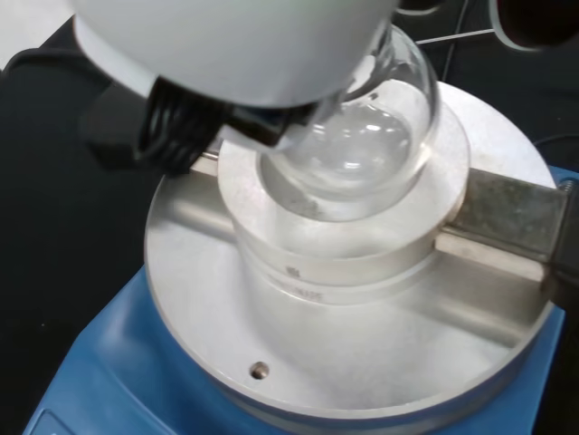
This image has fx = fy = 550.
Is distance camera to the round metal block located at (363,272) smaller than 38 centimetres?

Yes.

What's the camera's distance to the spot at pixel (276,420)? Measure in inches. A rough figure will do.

7 inches.

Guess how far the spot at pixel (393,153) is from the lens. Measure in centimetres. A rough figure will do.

16 centimetres.

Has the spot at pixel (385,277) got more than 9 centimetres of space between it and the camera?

Yes.

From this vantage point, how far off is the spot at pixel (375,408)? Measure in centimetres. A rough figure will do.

15 centimetres.

